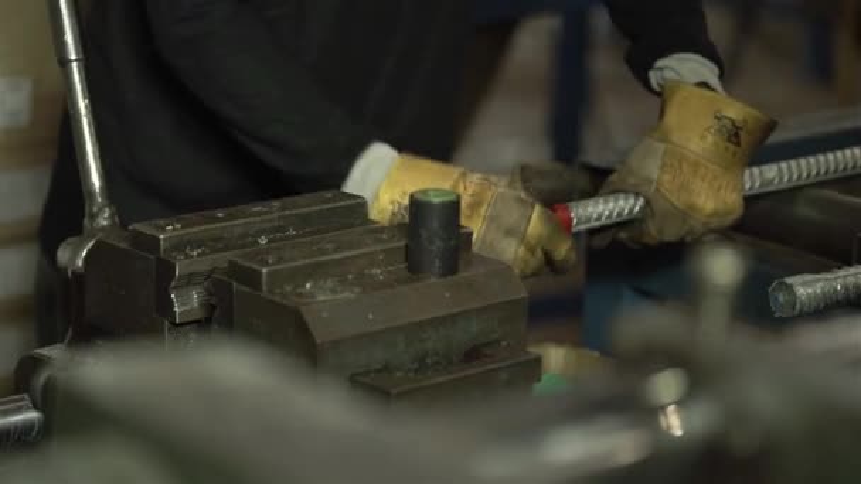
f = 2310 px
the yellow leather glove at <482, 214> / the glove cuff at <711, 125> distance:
0.36 m.
